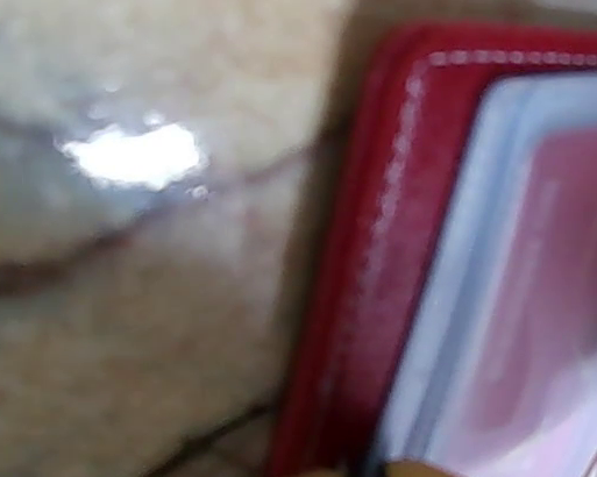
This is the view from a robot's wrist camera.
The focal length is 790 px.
**Question:** Along the viewing direction, how far away is point (279, 264) in cm?
**Answer:** 7.6 cm.

**Question:** Along the viewing direction, how far away is point (428, 113) in cm?
**Answer:** 7.0 cm.

**Question:** Along the viewing direction, how far away is point (391, 392) in cm?
**Answer:** 8.8 cm.

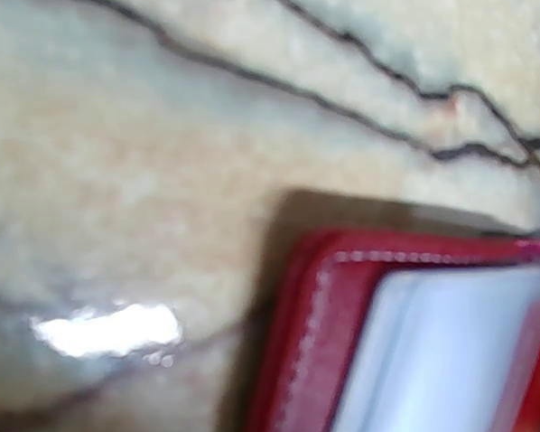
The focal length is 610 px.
**Question:** Along the viewing direction, how far away is point (401, 285) in cm?
**Answer:** 7.8 cm.

**Question:** Along the viewing direction, how far away is point (375, 258) in cm?
**Answer:** 7.6 cm.

**Question:** Along the viewing direction, how far away is point (32, 339) in cm?
**Answer:** 5.3 cm.

